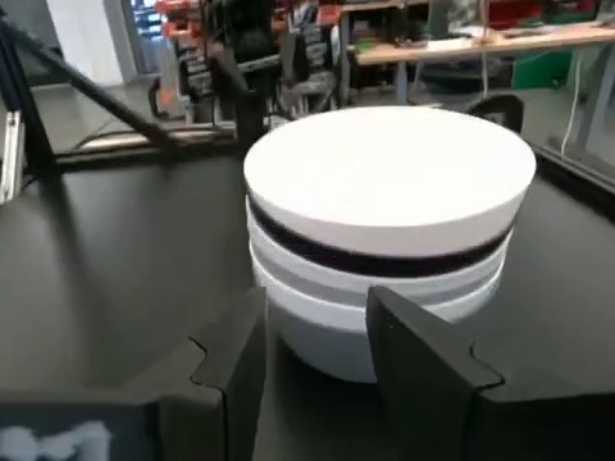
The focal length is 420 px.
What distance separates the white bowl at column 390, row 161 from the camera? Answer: 22.1 centimeters
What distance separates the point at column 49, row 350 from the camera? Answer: 29.8 centimeters
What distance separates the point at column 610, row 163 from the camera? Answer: 276.1 centimeters
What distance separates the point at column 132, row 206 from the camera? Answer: 52.0 centimeters
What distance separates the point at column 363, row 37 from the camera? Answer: 271.1 centimeters
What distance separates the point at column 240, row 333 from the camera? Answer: 7.5 centimeters
